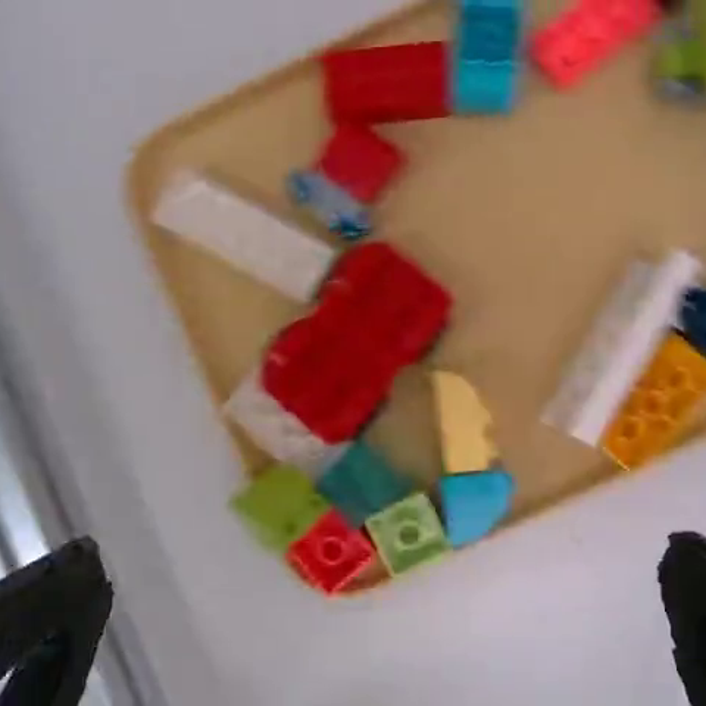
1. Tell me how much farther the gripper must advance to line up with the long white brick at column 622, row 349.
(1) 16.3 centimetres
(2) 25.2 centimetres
1
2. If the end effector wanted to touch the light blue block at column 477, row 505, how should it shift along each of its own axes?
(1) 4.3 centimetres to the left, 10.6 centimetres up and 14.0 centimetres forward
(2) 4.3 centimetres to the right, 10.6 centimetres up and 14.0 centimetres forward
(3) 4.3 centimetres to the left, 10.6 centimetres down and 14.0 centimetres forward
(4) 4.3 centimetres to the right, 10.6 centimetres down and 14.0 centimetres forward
4
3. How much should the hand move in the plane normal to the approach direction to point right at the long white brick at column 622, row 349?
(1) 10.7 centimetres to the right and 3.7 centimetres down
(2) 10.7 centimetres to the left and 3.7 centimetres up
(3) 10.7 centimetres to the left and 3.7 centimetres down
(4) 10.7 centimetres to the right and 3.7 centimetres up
1
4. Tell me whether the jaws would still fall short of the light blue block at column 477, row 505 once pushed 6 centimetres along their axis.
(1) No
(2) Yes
2
